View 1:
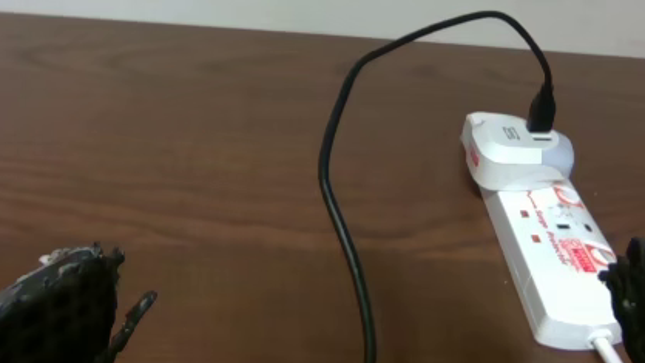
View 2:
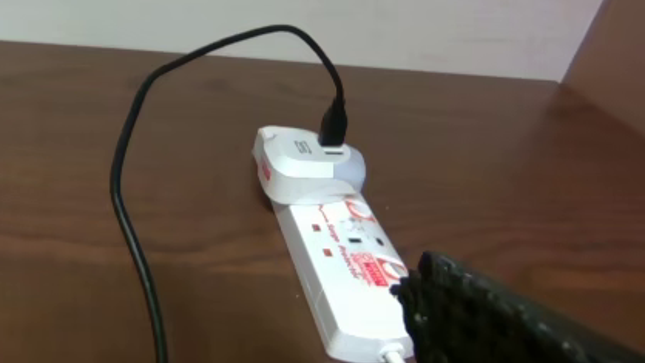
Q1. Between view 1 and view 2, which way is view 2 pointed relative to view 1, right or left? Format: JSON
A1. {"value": "right"}

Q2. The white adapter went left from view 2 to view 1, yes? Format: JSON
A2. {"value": "no"}

